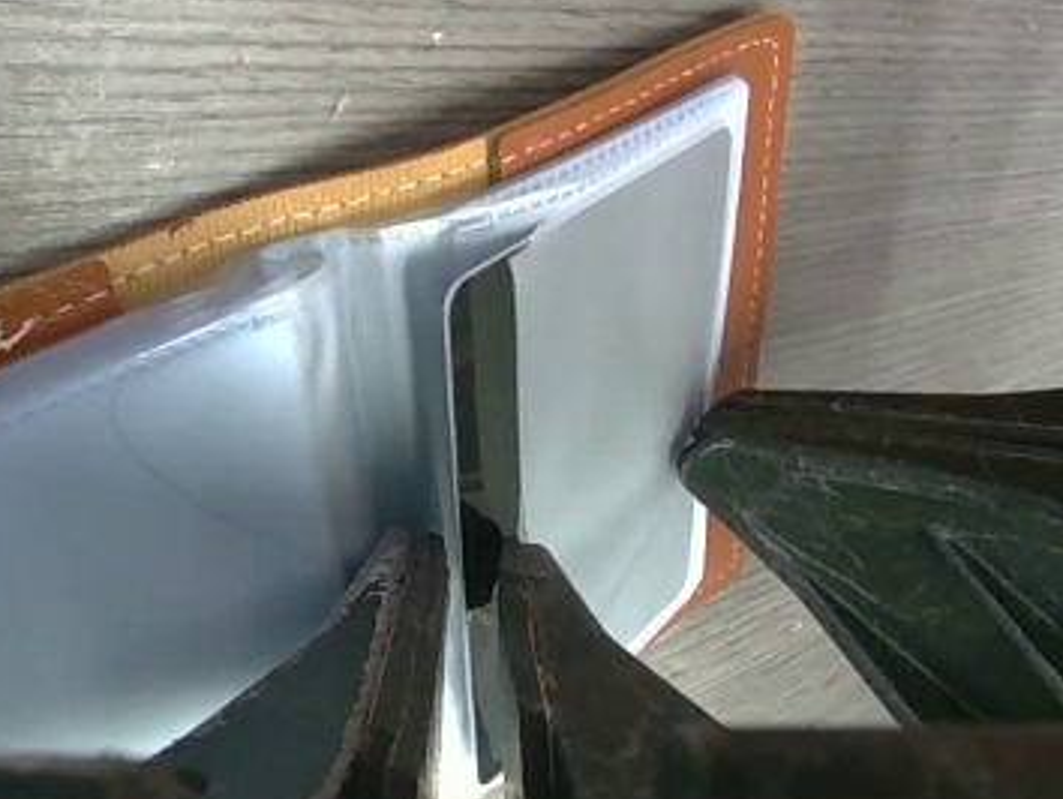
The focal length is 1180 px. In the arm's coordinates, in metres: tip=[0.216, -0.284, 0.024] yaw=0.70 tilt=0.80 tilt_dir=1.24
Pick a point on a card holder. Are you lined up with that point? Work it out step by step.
Card holder: at (58, 554)
Spot straight below the gripper: (410, 525)
Offset right in the image ~ -0.048 m
Offset up in the image ~ 0.021 m, after correcting for the viewing angle (in raw pixels, the point is below the landing spot)
Image right, in the arm's axes = (cos(yaw), sin(yaw)) = (cos(0.70), sin(0.70)) = (0.765, 0.644)
Image up, in the arm's axes = (-sin(yaw), cos(yaw)) = (-0.644, 0.765)
Move = offset right * image right + offset up * image up = -0.048 * (0.765, 0.644) + 0.021 * (-0.644, 0.765) = (-0.050, -0.015) m
New position = tip + move = (0.216, -0.284) + (-0.050, -0.015) = (0.166, -0.299) m
Distance to move = sqrt((-0.050)**2 + (-0.015)**2) = 0.052 m
Lined up (within 0.02 m)? 0.052 >= 0.02, so no
